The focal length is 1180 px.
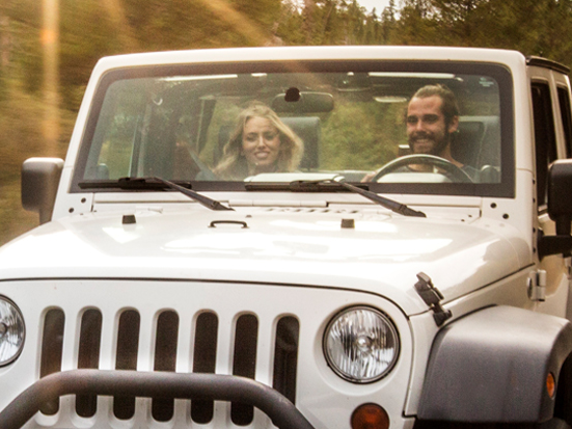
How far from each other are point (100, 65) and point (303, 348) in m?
1.96

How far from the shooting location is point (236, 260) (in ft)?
9.41

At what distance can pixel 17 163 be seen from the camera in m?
16.9

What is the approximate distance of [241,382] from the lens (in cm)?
255

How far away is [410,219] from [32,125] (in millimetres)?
14099

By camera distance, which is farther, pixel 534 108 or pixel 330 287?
pixel 534 108

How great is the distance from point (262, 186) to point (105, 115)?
27.3 inches

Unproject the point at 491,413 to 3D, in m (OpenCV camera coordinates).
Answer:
(0.42, 0.42, 2.64)

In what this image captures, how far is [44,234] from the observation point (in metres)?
3.45

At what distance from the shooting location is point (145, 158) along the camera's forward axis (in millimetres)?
4243

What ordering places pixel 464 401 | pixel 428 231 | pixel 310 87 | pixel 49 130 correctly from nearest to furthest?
pixel 464 401, pixel 428 231, pixel 310 87, pixel 49 130

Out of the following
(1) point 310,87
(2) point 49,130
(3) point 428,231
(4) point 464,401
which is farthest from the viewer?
(2) point 49,130

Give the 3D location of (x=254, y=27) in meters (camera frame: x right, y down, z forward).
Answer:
(-0.60, -3.46, 22.12)

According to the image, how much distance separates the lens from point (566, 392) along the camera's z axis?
10.5ft

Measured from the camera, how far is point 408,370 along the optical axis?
2.69 metres

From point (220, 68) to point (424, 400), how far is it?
190 centimetres

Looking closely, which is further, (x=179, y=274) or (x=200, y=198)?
(x=200, y=198)

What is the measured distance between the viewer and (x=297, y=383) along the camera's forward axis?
8.80 ft

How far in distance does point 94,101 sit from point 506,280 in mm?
1609

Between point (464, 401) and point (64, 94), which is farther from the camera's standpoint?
point (64, 94)

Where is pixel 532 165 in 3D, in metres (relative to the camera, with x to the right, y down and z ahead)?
(0.76, -0.16, 3.97)

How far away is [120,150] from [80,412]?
5.39 ft

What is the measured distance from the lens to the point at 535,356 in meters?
2.71
